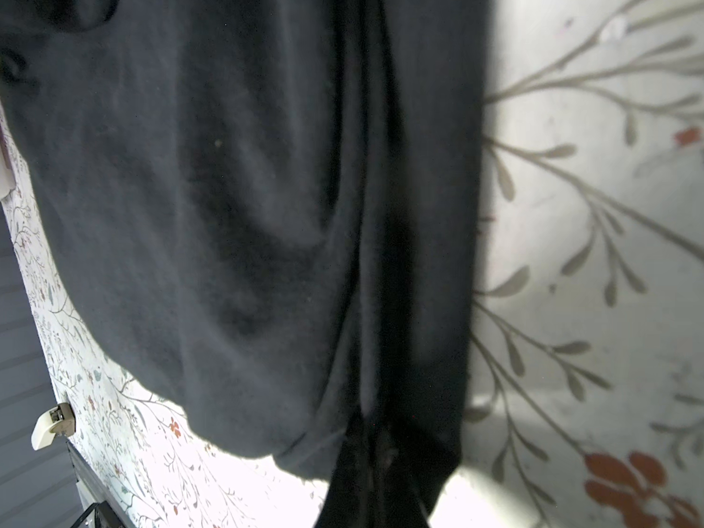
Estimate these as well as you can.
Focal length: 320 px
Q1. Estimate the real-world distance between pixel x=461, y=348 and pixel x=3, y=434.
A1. Roughly 80 cm.

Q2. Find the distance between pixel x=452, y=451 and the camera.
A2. 9 cm or so.

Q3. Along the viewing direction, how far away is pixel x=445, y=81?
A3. 7 cm or so.

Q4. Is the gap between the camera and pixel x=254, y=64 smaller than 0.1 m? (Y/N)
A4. Y

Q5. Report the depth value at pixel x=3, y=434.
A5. Pixel x=3, y=434 sits about 56 cm away.

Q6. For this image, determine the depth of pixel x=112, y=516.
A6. Maybe 45 cm.

